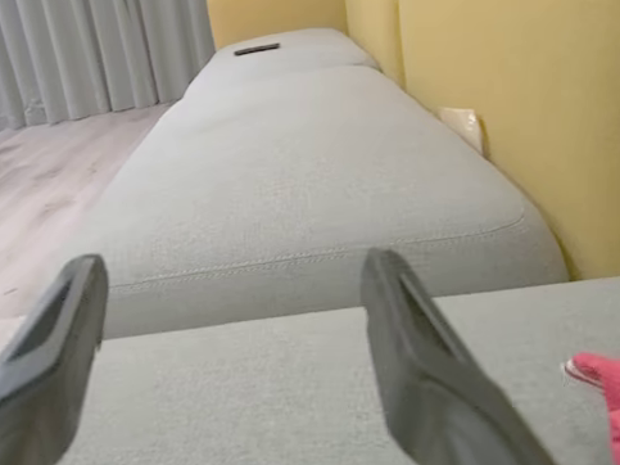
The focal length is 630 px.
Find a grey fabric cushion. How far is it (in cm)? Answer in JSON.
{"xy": [295, 168], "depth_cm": 78.7}
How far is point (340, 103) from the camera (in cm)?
112.4
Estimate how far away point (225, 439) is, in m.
0.320
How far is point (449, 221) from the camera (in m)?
0.635
